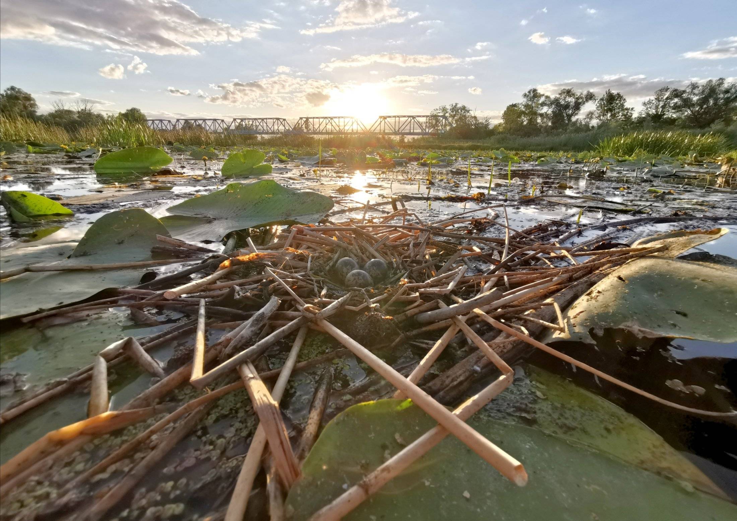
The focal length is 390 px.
Next: the broken reed stick at pixel (x=435, y=410) or the green lily pad at pixel (x=244, y=210), which is closer to the camera?
Answer:
That would be the broken reed stick.
How broad is the broken reed stick at pixel (x=435, y=410)? Give it in mm.
Answer:
roughly 9 millimeters
If you stretched a string from the broken reed stick at pixel (x=435, y=410) straight to the green lily pad at pixel (x=244, y=210), how long would it be? Give it in mm.
Answer:
Roughly 480 millimeters.
